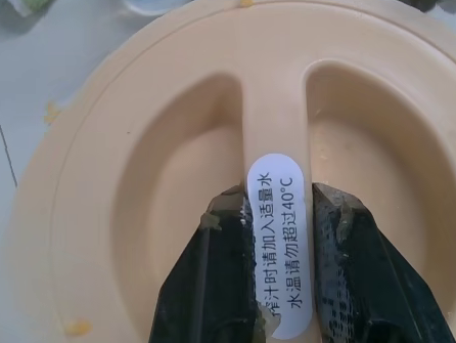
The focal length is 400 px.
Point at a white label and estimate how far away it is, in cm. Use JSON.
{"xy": [276, 242], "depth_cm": 9.1}
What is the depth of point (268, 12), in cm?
11.2
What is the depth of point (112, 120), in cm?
10.9
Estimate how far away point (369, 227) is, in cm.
7.7
